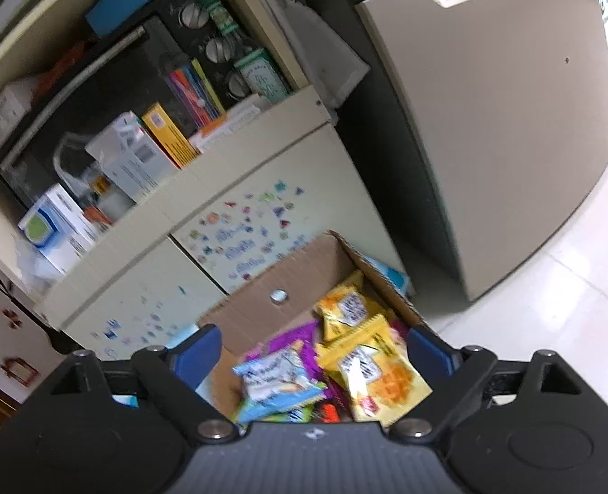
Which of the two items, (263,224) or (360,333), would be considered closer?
(360,333)

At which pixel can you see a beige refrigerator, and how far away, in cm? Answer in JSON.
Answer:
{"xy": [490, 126], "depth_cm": 39.8}

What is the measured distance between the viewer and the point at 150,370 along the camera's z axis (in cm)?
7.5

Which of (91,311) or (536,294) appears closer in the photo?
(91,311)

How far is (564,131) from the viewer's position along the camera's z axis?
0.46m

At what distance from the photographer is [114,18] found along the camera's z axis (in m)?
0.34

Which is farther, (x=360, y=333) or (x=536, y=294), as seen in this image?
(x=536, y=294)

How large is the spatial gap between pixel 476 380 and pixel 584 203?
81.1 cm

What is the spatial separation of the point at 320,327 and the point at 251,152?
9.32 inches

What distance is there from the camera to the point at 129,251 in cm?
42.7

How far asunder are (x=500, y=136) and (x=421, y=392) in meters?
0.38

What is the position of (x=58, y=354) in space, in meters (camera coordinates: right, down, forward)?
(-0.938, 0.406, 0.982)

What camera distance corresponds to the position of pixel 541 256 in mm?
574

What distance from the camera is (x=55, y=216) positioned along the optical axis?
0.39m

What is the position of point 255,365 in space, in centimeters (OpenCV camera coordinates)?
(-4.6, 11.0, 29.7)

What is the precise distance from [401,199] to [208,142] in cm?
37.5

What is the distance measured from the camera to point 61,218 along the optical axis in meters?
0.40

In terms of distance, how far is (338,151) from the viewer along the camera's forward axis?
0.46 meters
